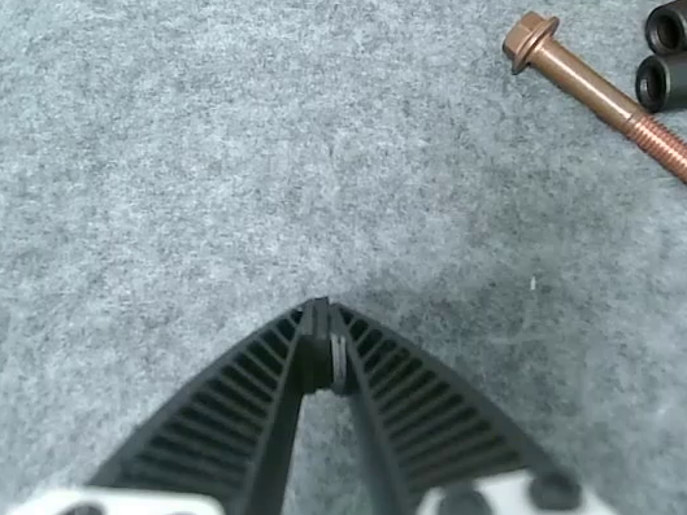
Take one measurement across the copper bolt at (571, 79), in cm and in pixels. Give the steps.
Real size: about 6.6 cm
Edge pixels: (514, 26), (671, 172)
Apparent size = sqrt((671 - 514)^2 + (172 - 26)^2) = 214 px
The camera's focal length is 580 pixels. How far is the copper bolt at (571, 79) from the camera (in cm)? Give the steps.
Distance from the camera = focal length * real size / apparent size = 580 * 6.6 / 214 = 17.9 cm
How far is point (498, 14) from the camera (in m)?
0.205
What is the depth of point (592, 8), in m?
0.206
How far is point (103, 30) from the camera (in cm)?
20.1
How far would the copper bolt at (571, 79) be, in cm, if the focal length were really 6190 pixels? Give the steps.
Distance from the camera = focal length * real size / apparent size = 6190 * 6.6 / 214 = 190.9 cm
